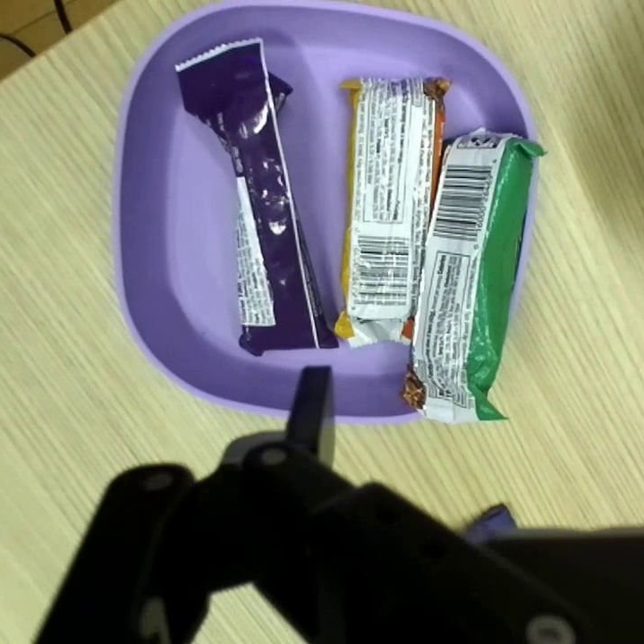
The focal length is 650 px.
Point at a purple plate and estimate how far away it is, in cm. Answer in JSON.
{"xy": [183, 224], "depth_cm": 31.8}
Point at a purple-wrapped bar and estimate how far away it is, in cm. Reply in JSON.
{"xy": [268, 206], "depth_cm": 28.1}
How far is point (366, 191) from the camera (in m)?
0.286
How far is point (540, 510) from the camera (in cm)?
36.0
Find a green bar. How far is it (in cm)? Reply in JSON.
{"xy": [466, 277], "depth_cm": 27.5}
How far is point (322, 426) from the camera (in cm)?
12.8
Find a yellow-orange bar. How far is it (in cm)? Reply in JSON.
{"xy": [385, 198], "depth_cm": 28.6}
